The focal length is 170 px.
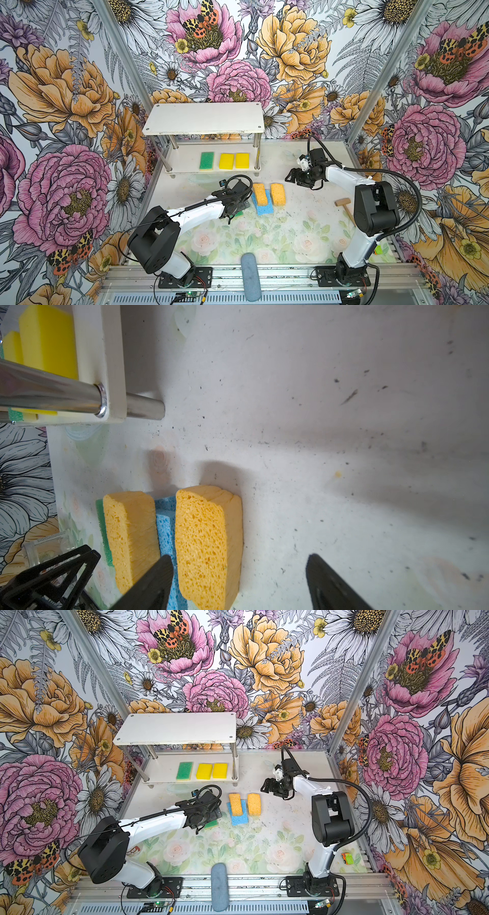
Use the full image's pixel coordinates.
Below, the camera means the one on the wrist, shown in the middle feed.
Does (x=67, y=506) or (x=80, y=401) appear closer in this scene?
(x=80, y=401)

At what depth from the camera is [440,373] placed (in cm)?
9.4

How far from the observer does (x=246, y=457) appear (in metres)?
0.16

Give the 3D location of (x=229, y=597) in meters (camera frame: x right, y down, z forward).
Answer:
(-0.010, 0.118, 0.165)

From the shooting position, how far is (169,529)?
188 mm

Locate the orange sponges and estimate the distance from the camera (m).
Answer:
(206, 543), 0.158 m

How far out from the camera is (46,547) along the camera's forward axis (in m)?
0.46

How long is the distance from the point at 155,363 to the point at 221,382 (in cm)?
11.0

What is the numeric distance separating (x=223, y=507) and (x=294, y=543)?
6.8 cm

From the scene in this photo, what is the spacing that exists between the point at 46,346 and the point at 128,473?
167mm

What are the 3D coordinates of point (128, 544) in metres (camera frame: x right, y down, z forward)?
(-0.116, 0.076, 0.177)

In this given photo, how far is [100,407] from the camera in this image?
0.529 ft

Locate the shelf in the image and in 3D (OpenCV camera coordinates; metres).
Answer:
(114,358), at (-0.115, -0.093, 0.156)

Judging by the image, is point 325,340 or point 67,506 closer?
point 325,340

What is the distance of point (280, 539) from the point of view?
15.4cm

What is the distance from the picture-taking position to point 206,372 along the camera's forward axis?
0.578 ft

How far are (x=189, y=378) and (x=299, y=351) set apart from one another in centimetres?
11.6

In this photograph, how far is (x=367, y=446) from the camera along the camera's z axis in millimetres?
114

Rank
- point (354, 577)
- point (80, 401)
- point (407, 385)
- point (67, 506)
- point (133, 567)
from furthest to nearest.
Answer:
point (67, 506) → point (133, 567) → point (80, 401) → point (354, 577) → point (407, 385)
